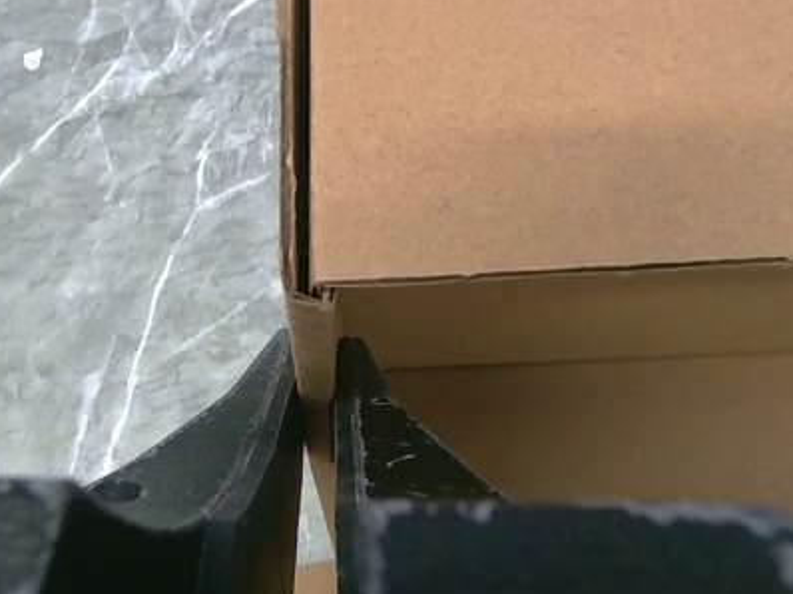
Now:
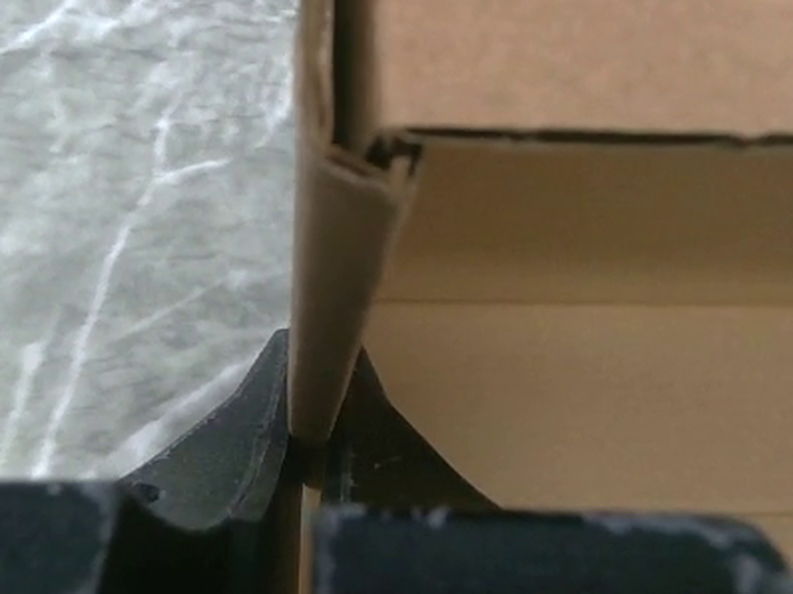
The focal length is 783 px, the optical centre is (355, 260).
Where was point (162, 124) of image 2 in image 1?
[201, 155]
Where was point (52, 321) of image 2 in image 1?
[108, 351]
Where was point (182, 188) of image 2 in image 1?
[222, 211]
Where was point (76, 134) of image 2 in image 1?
[124, 181]
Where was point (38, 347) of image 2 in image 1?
[97, 376]
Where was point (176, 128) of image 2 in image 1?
[214, 156]
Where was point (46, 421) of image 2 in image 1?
[106, 441]
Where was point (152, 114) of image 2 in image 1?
[192, 148]
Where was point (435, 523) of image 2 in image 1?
on the gripper
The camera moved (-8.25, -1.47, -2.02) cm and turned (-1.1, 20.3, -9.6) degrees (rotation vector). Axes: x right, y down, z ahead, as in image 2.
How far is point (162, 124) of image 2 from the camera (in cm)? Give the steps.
Match in image 1: (201, 155)
Lens distortion: small
Without the rotation = (201, 155) rotated by (1.1, -20.3, 9.6) degrees = (-97, 70)
Disparity in x = -97 - 162 = -259 px
Pixels from centre = -97 - 355 = -452 px
Depth = (focal length * move right - pixels from centre * move ahead) / disparity = (783 * (-8.25) - (-452) * (-2.02)) / (-259) = (-6459.75 - 913.04) / (-259) = -7372.79 / (-259) = 28.5 cm
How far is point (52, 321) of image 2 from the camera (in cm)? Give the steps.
Match in image 1: (108, 351)
Lens distortion: small
Without the rotation = (108, 351) rotated by (1.1, -20.3, 9.6) degrees = (-265, 275)
Disparity in x = -265 - 52 = -317 px
Pixels from centre = -265 - 355 = -620 px
Depth = (focal length * move right - pixels from centre * move ahead) / disparity = (783 * (-8.25) - (-620) * (-2.02)) / (-317) = (-6459.75 - 1252.4) / (-317) = -7712.15 / (-317) = 24.3 cm
